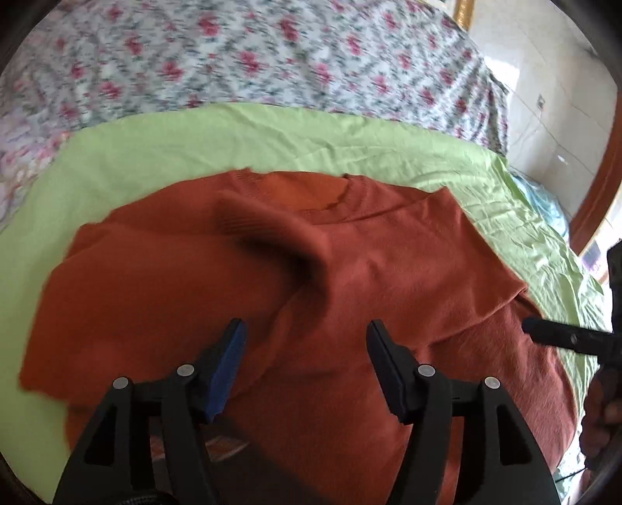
Operator: Looking at this photo, what's the depth of the floral bedspread at (272, 58) in centimeters? Roughly is fine. Write numbers in words.
Robot: thirty-two centimetres
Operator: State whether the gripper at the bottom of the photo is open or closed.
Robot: Open
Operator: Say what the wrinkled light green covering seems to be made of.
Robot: It seems to be made of thin woven fabric, such as cotton.
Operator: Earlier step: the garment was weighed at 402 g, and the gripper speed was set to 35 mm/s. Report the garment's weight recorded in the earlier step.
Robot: The garment's weight was recorded as 402 g.
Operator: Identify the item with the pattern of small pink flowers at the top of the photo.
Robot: It is a piece of floral fabric, such as a bed cover.
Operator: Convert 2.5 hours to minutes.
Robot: 150 minutes
